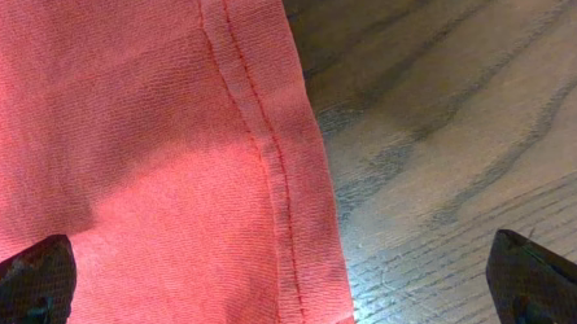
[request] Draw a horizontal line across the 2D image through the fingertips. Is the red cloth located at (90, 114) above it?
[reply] yes
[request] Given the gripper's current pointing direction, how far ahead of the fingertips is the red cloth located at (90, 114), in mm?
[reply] 30 millimetres
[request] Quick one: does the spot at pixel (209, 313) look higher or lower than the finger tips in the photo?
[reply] lower
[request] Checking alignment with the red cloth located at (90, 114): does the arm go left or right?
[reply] left
